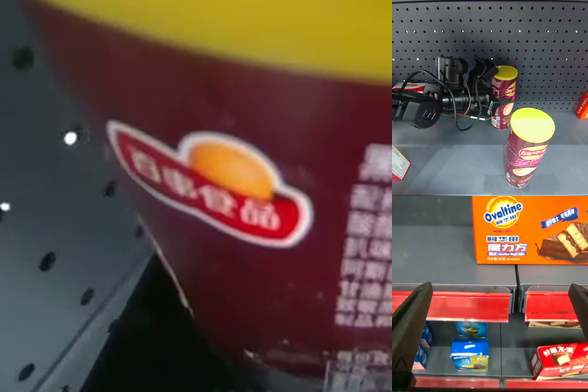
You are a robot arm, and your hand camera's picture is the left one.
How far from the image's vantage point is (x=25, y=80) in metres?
0.114

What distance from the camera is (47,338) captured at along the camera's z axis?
161mm

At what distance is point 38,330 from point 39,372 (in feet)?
0.055

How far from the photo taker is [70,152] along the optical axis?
13.4 cm

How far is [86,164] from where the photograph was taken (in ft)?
0.461

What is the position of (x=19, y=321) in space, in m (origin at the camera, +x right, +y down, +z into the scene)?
(-0.043, 0.032, 0.148)

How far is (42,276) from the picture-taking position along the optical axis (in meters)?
0.147

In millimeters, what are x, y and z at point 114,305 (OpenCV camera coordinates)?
(-25, 35, 183)

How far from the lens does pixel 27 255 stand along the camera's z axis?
0.139 m

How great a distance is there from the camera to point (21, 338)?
0.497ft

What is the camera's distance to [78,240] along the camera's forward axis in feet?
0.501

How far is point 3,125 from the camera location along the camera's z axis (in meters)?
0.115

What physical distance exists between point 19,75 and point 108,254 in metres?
0.069

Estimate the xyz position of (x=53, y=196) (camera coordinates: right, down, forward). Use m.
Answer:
(-0.033, 0.000, 0.137)
